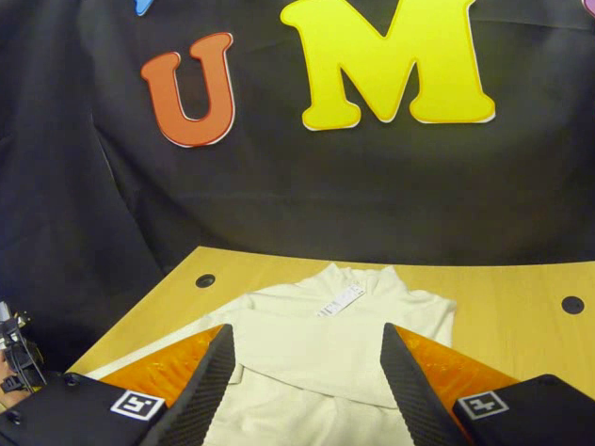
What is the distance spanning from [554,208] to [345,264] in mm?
520

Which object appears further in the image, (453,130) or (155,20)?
(155,20)

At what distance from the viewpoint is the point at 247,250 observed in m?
0.868

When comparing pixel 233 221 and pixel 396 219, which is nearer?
pixel 396 219

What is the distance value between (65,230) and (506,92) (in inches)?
48.48

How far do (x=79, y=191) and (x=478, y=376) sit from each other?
3.494 ft

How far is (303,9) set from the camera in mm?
440

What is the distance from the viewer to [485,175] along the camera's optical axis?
0.494 m

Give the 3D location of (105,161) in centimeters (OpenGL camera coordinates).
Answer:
(-64.6, 22.3, -84.5)

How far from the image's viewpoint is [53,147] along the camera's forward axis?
0.683 m

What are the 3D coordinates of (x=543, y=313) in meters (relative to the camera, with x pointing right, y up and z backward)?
(0.479, -0.214, -0.421)

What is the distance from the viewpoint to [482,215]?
0.542 metres

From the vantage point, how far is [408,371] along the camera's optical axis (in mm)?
103

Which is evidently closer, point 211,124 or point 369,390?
point 369,390

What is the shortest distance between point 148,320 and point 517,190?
0.887 meters

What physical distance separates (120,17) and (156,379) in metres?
1.014

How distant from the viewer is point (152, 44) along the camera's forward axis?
59.6 cm

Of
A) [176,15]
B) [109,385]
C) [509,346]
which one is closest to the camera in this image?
[109,385]

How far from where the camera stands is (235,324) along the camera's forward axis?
0.588 metres

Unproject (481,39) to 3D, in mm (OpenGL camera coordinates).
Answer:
(317, 354, -354)

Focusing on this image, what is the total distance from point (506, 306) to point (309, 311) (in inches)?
15.99

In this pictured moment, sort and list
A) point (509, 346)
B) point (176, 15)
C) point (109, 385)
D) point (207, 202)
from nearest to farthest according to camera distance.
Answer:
point (109, 385) → point (509, 346) → point (176, 15) → point (207, 202)

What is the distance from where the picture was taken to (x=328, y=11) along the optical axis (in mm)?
427
